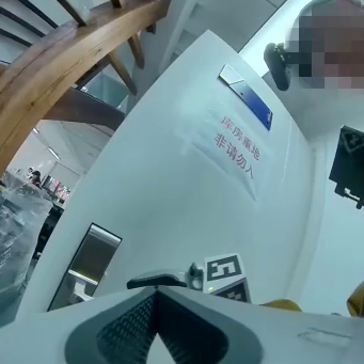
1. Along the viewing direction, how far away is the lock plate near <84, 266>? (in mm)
239 millimeters.
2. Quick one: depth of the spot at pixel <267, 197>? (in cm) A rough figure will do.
55 centimeters.
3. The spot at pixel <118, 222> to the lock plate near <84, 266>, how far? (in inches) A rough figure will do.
4 inches.
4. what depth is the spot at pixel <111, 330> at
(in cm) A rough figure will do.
5 centimeters.
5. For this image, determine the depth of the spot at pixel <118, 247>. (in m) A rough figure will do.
0.29 meters.
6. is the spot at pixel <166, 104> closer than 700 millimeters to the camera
Yes.
